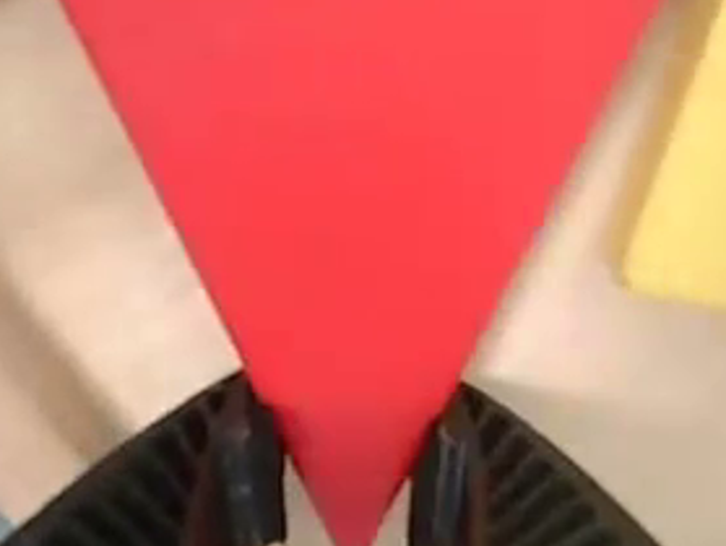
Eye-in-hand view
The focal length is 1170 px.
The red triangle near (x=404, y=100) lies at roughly 0.097 m from the camera.
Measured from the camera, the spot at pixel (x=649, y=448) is 0.122 m away.
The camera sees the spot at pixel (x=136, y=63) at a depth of 0.092 m.
